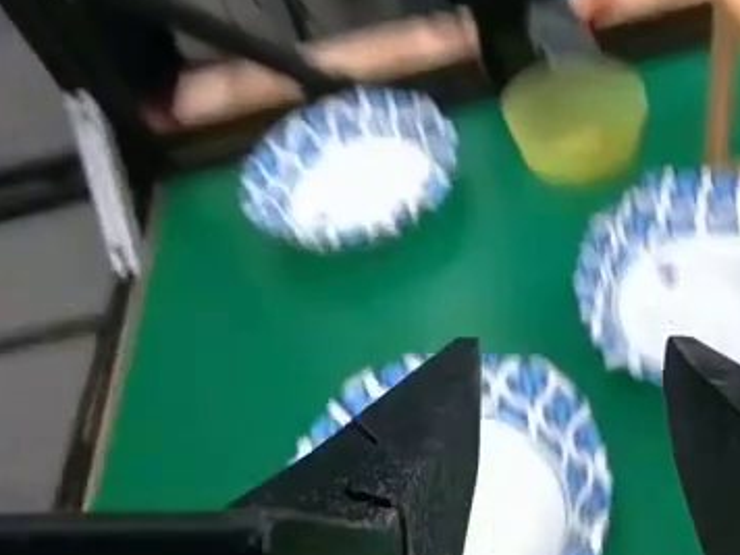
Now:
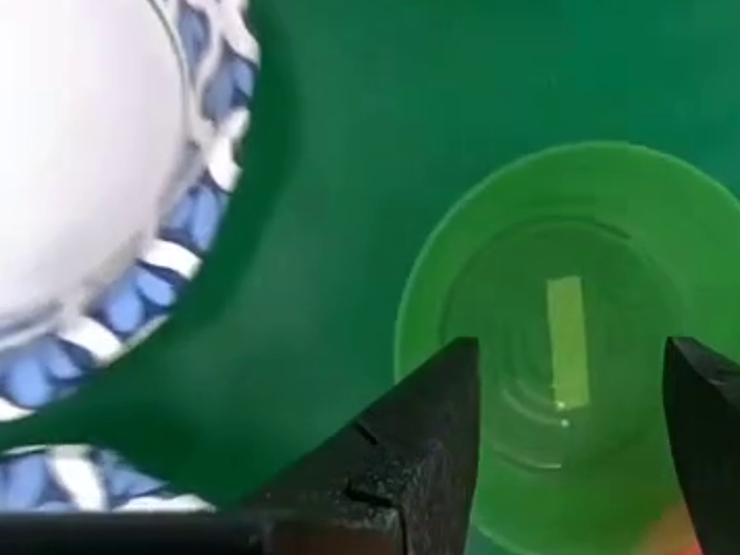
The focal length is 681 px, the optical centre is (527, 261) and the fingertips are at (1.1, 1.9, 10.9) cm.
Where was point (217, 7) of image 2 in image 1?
[592, 460]
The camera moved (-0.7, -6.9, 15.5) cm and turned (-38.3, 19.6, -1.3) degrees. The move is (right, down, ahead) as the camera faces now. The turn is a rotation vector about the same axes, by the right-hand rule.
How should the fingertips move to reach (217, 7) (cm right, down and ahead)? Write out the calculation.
In image 1: (592, 460)
Lens distortion: small
Without the rotation = (592, 460) rotated by (38.3, -19.6, 1.3) degrees = (344, -22)
Disparity in x = 344 − 217 = 127 px
Pixels from centre = 344 − 527 = -183 px
Depth = (focal length × move right − pixels from centre × move ahead) ÷ disparity = (681 × (-0.7) − (-183) × 15.5) ÷ 127 = (-476.7 − (-2836.5)) ÷ 127 = 2359.8 ÷ 127 = 18.6 cm
Right of the camera = (x − centre x) × depth ÷ focal length = (217 − 527) × 18.6 ÷ 681 = -8.5 cm
Down from the camera = (y − centre y) × depth ÷ focal length = (7 − 261) × 18.6 ÷ 681 = -6.9 cm
From the fingertips = (right, down, depth) − fingertips = (-8.5, -6.9, 18.6) − (1.1, 1.9, 10.9) = (-9.6, -8.8, 7.7) cm
Would the fingertips close on that exact spot? no
